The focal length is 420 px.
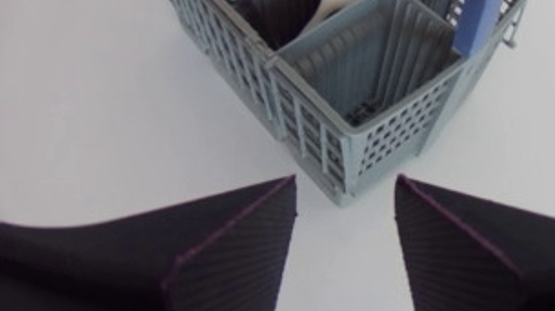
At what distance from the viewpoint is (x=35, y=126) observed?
1.034 feet

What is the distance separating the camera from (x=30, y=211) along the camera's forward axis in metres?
0.284

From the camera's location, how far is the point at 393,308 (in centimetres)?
23.7

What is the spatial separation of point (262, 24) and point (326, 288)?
163 mm

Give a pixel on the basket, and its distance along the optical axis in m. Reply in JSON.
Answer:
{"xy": [332, 42], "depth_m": 0.202}

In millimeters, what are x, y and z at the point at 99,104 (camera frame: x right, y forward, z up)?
(-148, 317, 36)

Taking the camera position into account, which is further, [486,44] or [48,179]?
[48,179]

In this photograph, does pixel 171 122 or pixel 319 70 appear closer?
pixel 319 70

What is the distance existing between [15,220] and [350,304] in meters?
0.257

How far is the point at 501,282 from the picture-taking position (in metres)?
0.046

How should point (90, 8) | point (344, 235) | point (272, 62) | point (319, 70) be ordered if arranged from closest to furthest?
1. point (272, 62)
2. point (319, 70)
3. point (344, 235)
4. point (90, 8)

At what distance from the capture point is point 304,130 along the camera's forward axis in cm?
20.2

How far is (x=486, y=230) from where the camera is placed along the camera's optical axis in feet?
0.193

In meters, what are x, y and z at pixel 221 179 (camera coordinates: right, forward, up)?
(-0.039, 0.283, -0.017)

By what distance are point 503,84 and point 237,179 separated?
21.6 cm

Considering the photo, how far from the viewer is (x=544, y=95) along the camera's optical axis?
11.08 inches

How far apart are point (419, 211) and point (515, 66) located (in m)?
0.279

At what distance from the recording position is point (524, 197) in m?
0.253
